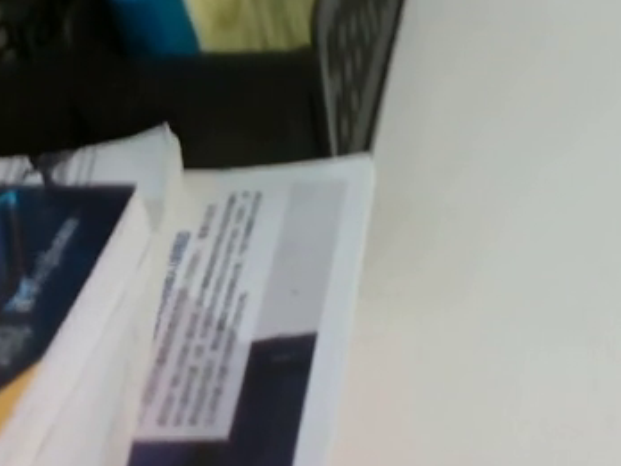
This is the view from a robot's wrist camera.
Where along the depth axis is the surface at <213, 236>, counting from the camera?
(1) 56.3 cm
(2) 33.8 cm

(2) 33.8 cm

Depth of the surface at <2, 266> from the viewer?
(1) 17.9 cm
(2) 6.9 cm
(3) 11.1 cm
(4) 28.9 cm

(4) 28.9 cm

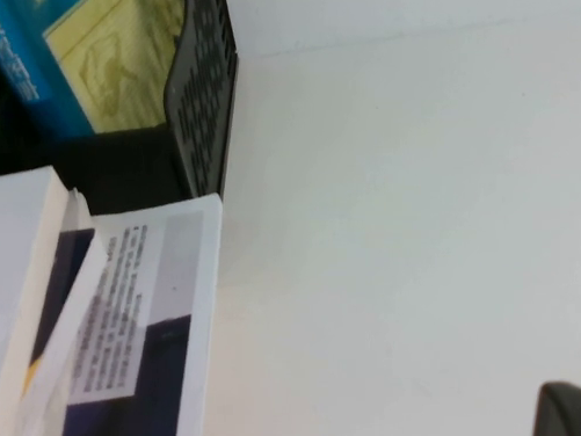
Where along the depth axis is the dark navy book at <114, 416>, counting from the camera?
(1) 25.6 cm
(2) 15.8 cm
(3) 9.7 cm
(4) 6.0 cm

(1) 25.6 cm

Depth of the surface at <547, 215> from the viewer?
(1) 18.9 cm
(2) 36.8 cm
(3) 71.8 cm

(2) 36.8 cm

